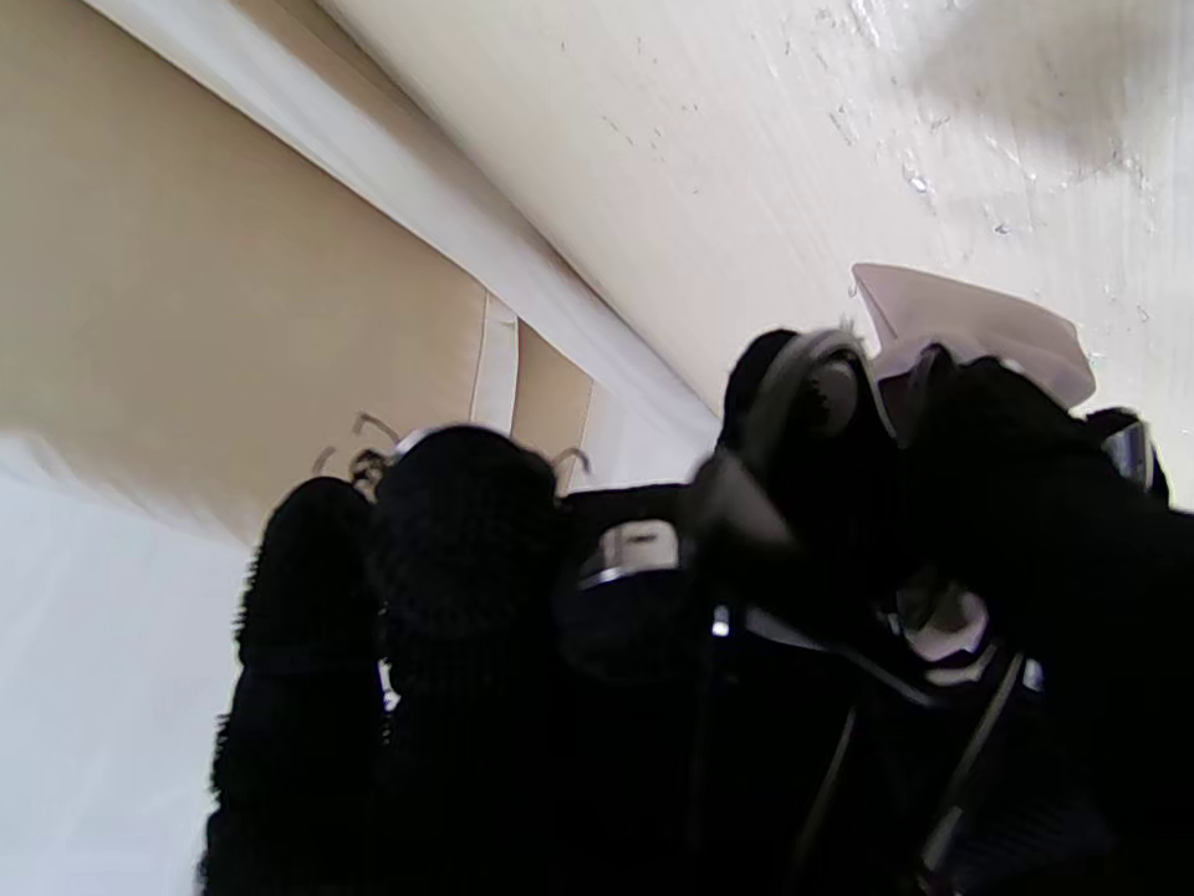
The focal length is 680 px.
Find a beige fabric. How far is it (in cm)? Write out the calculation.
Position in the image: (179, 306)
Edge pixels: (117, 501), (221, 101)
Apparent size = sqrt((221 - 117)^2 + (501 - 101)^2) = 413 px
Real size ≈ 20.7 cm
Distance = focal length * real size / apparent size = 680 * 20.7 / 413 = 34.1 cm
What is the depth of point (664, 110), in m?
0.34
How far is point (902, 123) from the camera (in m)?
0.29
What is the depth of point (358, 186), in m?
0.39
